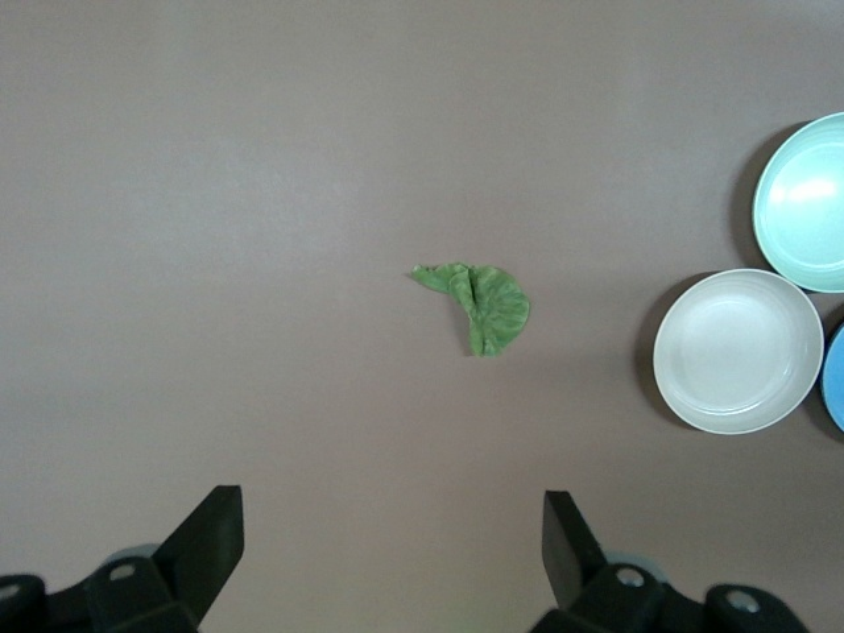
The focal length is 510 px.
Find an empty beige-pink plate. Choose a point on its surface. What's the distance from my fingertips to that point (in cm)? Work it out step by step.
Where the fingertips would meet: at (394, 515), depth ≈ 16.4 cm
Empty beige-pink plate: at (740, 350), depth ≈ 61.0 cm
Ahead = object depth - fingertip depth = 61.0 - 16.4 = 44.6 cm
Right of the fingertips ≈ 38.8 cm
Down from the fingertips ≈ -2.9 cm
Total distance = sqrt(ahead^2 + right^2 + down^2) = sqrt(44.6^2 + 38.8^2 + (-2.9)^2) = 59.2 cm
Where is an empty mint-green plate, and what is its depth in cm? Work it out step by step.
Position in the image: (807, 199)
Opposite edges: (797, 131), (797, 284)
Apparent span = 284 - 131 = 153 px
Physical span ≈ 17.0 cm
Distance from the camera = focal length * physical span / apparent span = 510 * 17.0 / 153 = 56.7 cm
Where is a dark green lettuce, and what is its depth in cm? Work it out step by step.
Position in the image: (491, 303)
Opposite edges: (451, 264), (512, 339)
Apparent span = sqrt((512 - 451)^2 + (339 - 264)^2) = 97 px
Physical span ≈ 11.6 cm
Distance from the camera = focal length * physical span / apparent span = 510 * 11.6 / 97 = 61.0 cm
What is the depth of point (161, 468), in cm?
64.9
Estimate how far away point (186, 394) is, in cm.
63.4
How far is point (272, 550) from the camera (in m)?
0.664
